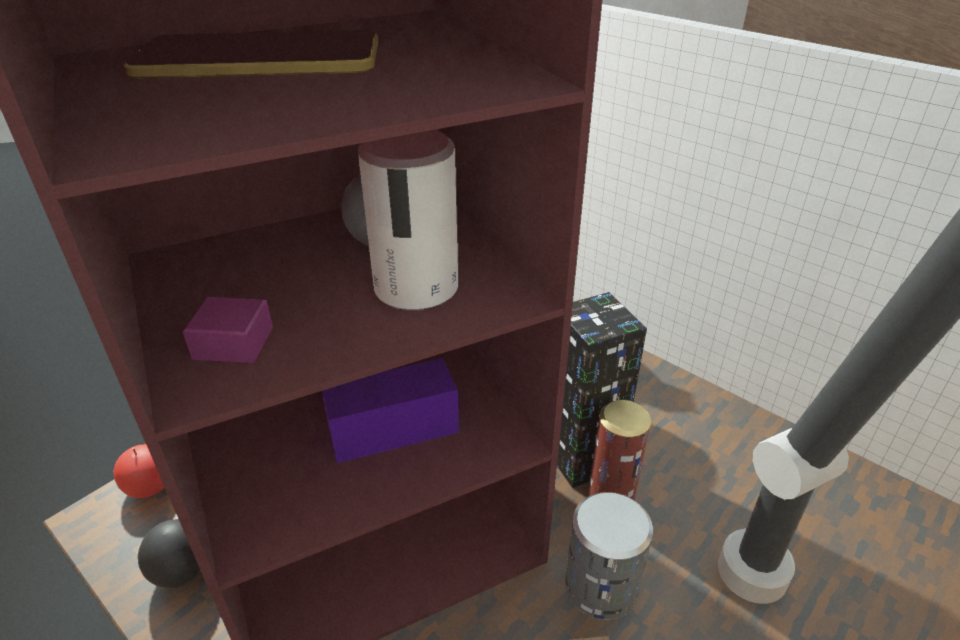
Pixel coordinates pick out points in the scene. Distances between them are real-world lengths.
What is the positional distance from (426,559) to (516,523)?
107 mm

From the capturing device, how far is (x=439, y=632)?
66.3 centimetres

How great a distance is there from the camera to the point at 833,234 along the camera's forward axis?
0.741 meters

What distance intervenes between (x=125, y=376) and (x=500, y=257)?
30.2 cm

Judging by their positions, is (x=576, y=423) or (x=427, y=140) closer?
(x=427, y=140)

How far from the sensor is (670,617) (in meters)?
0.675

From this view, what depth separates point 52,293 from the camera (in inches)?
99.54

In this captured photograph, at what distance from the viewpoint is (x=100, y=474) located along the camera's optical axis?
184.2 centimetres

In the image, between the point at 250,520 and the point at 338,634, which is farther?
the point at 338,634

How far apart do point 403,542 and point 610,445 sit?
9.69 inches

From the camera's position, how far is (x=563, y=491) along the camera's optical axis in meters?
0.799

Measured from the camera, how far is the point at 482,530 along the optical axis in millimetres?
748

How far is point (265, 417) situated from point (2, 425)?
70.81 inches

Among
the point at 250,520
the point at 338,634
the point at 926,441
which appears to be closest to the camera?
the point at 250,520

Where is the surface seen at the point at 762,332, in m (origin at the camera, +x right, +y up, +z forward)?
(0.355, -0.016, 0.856)

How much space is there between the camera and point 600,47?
829 millimetres

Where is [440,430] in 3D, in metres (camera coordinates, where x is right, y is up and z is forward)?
(-0.037, -0.102, 0.631)
